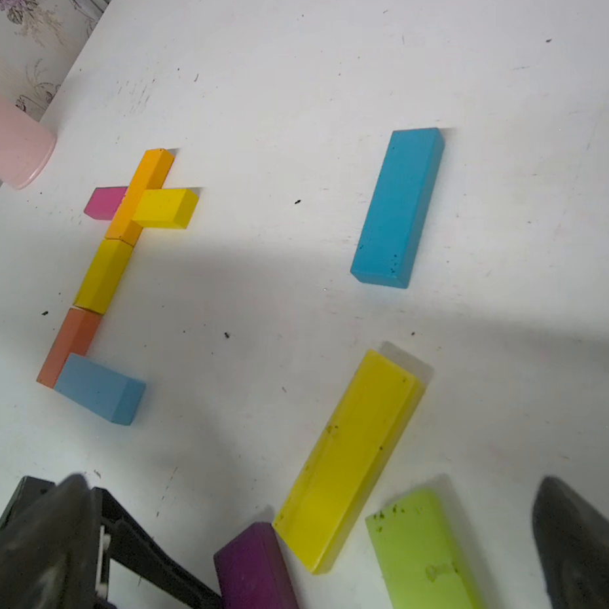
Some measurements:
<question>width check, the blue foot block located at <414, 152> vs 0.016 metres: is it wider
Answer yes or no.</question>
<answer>yes</answer>
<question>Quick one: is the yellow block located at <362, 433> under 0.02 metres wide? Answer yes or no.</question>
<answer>no</answer>
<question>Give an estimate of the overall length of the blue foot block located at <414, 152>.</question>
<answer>Measured end to end, the blue foot block located at <414, 152> is approximately 0.092 metres.</answer>
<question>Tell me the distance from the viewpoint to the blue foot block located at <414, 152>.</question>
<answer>Seen from the camera, the blue foot block located at <414, 152> lies at a depth of 0.256 metres.</answer>
